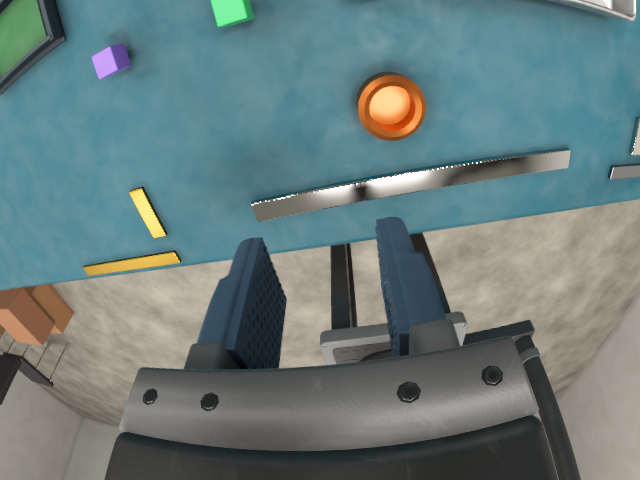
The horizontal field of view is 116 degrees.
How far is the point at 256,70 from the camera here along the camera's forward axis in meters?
0.282

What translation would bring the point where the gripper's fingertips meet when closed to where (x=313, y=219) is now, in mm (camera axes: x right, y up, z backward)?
(-11, 35, -263)

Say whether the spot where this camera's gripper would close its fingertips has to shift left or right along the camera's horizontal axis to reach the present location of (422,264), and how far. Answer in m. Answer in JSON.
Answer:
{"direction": "right", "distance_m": 0.028}

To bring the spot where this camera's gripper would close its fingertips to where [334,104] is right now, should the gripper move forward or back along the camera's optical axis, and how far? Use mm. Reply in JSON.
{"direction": "forward", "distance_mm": 174}

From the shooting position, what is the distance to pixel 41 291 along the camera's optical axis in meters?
1.623

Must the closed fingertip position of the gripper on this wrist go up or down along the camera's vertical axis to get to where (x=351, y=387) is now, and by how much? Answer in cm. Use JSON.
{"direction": "down", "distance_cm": 2.0}

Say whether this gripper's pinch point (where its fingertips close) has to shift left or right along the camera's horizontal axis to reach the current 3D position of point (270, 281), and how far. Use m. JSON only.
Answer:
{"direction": "left", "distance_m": 0.022}

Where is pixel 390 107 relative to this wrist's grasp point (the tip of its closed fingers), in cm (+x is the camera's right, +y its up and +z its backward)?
(7.0, 14.7, -17.1)

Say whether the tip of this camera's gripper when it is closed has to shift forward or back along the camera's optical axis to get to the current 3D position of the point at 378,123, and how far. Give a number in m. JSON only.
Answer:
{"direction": "forward", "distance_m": 0.175}

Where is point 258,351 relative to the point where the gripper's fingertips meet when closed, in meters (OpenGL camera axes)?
(-0.023, -0.027, 0.032)

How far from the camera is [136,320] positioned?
1895 millimetres

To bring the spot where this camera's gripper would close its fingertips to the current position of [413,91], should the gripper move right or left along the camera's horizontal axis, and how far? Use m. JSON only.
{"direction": "right", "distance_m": 0.086}

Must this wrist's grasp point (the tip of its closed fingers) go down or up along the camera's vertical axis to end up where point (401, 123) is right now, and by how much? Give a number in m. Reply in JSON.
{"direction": "up", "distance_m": 0.130}

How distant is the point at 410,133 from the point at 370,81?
66 millimetres

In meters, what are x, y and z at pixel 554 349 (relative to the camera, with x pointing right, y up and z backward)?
(2.080, -0.971, -2.146)

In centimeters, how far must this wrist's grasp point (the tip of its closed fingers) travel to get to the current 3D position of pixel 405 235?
3.9

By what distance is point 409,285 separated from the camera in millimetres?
86

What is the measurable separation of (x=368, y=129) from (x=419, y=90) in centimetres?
6.4

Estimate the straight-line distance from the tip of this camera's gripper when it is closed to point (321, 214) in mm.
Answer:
262

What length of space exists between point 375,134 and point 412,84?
0.063 metres
